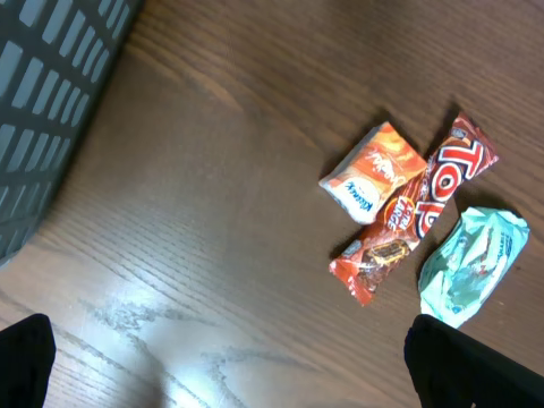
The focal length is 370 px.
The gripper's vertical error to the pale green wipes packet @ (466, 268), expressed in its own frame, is 10.9 cm down.
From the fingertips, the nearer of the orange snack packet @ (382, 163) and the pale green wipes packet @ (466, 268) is the orange snack packet.
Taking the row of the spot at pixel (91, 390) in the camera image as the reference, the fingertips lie above it.
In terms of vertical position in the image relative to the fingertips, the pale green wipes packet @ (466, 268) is further up.
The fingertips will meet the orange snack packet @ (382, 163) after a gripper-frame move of 12.5 cm right, 2.8 cm down and 20.9 cm forward.
